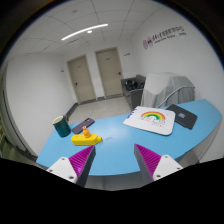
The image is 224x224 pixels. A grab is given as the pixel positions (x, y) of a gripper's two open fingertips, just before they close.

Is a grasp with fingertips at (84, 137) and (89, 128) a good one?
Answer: Yes

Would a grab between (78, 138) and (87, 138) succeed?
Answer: No

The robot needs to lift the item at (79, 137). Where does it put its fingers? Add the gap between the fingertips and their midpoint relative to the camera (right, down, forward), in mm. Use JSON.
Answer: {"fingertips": [[80, 132], [92, 132]], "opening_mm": 70, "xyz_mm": [-130, 106, 421]}

